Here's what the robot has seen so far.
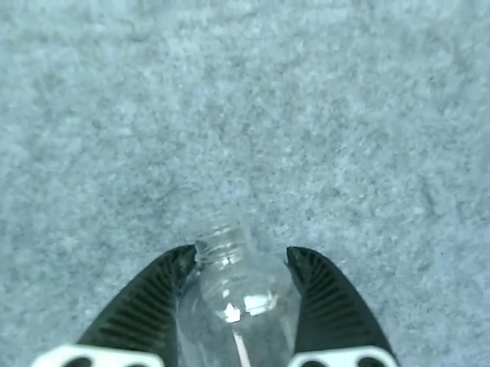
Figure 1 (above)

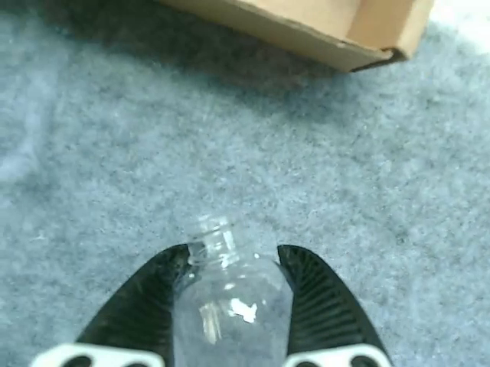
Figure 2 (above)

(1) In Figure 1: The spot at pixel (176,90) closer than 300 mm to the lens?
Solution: yes
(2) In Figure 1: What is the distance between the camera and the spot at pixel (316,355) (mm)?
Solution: about 79 mm
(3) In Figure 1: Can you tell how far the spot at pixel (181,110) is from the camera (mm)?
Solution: about 163 mm
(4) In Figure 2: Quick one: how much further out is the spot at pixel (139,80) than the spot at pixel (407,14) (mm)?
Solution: about 31 mm
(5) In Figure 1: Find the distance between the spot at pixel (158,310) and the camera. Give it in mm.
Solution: about 93 mm
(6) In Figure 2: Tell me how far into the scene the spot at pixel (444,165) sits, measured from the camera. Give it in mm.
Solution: about 148 mm
